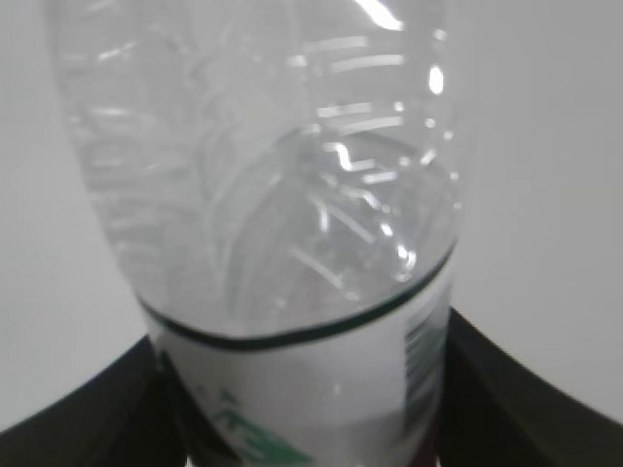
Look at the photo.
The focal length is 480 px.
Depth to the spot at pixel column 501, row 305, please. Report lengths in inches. 12.0 inches
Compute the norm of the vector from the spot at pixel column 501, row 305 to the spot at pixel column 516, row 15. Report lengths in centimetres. 18.9 centimetres
